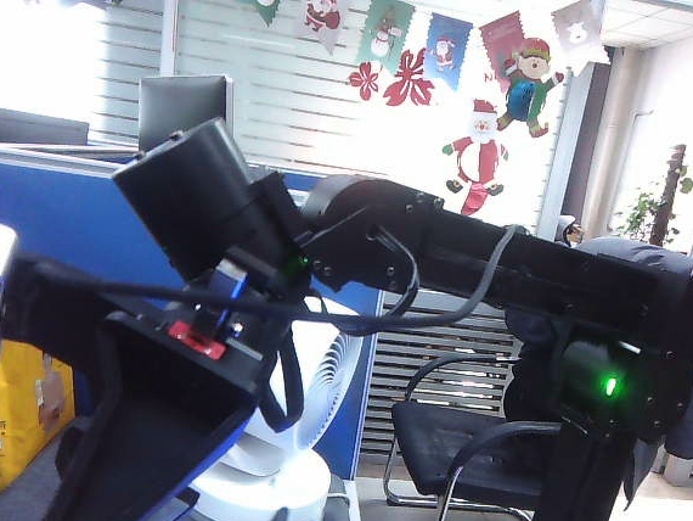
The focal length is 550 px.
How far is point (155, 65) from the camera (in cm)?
185.6
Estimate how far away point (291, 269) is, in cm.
29.4
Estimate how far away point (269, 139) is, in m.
1.931
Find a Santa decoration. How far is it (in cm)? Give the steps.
Position in the image: (477, 149)
Edge pixels: (471, 117), (480, 207)
Apparent span = sqrt((480 - 471)**2 + (207 - 117)**2) = 90 px
True span ~ 32.1 cm
Depth = focal length * true span / apparent span = 550 * 32.1 / 90 = 196.2 cm
